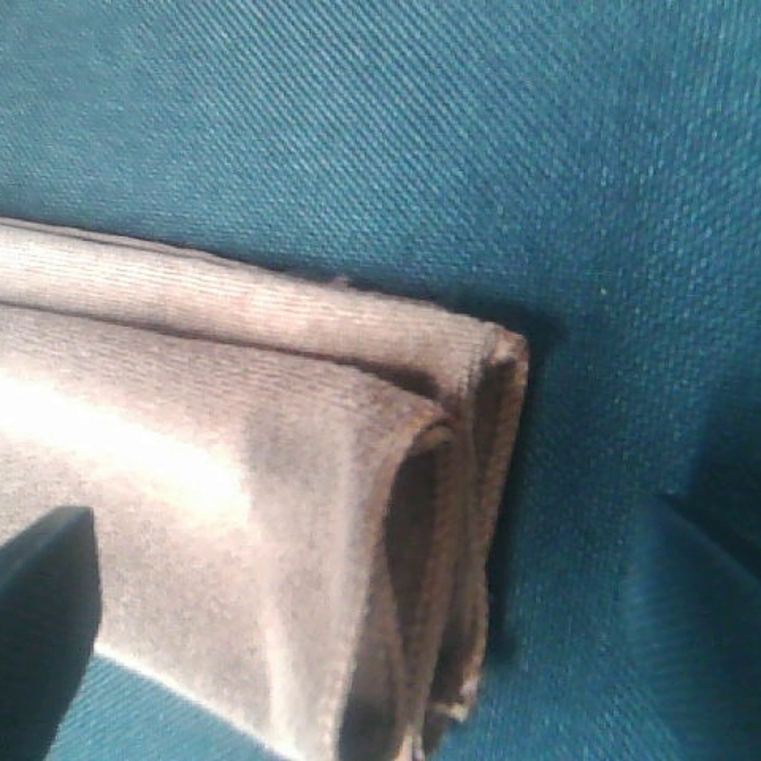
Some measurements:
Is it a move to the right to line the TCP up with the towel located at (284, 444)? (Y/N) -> N
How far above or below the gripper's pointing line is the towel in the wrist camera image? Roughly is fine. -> up by 0.01 metres
